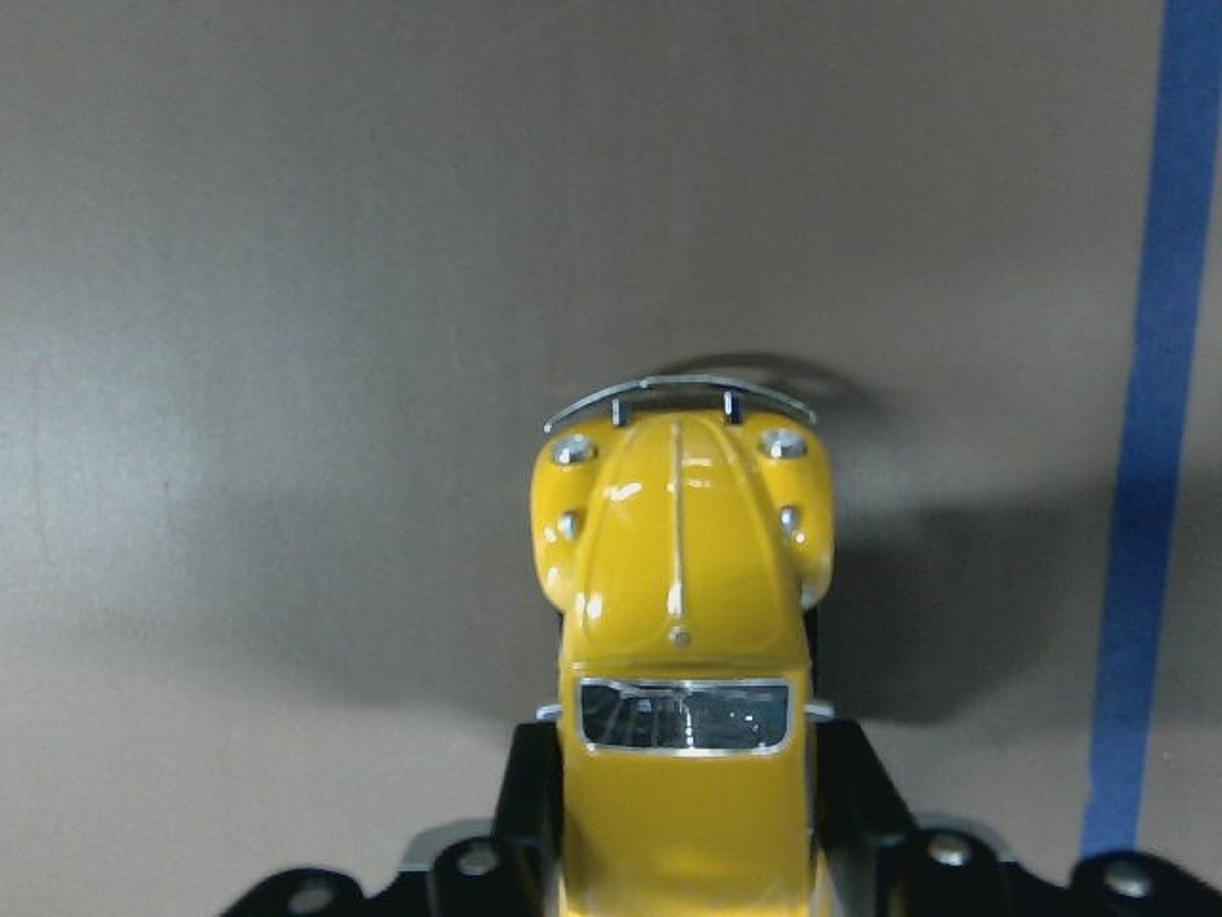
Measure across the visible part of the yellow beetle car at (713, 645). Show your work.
Physical size ≈ 3.5 cm
Endpoints: (562, 645), (806, 645)
Size in pixels = 806 - 562 = 244 px
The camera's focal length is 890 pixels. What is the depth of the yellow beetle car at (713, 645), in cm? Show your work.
Depth = focal length × physical size / size in pixels = 890 × 3.5 / 244 = 12.8 cm
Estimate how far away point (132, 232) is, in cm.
15.8
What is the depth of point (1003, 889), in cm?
10.5
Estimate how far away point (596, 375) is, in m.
0.16
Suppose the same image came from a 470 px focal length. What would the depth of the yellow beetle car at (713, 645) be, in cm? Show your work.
Depth = focal length × physical size / size in pixels = 470 × 3.5 / 244 = 6.7 cm
